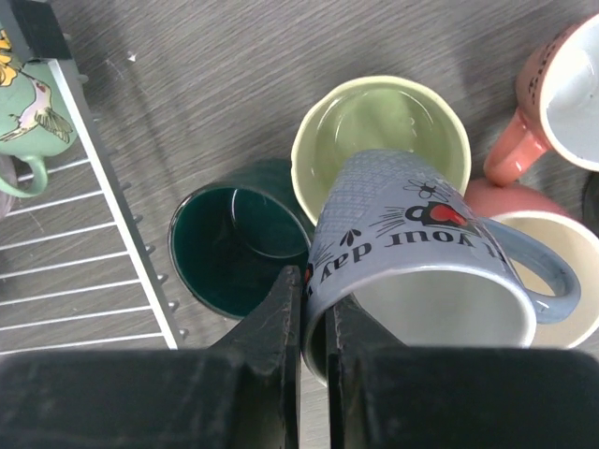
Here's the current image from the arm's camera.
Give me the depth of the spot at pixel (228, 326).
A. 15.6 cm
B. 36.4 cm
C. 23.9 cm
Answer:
B.
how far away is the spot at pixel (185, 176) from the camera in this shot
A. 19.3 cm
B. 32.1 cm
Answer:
B.
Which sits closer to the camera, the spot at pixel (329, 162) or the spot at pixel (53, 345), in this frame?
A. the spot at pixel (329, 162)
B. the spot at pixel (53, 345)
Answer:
A.
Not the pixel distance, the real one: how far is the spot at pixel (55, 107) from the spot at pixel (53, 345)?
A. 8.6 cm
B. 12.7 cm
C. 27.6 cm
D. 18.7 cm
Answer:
C.
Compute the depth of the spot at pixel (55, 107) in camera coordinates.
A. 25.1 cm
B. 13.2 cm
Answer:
A.
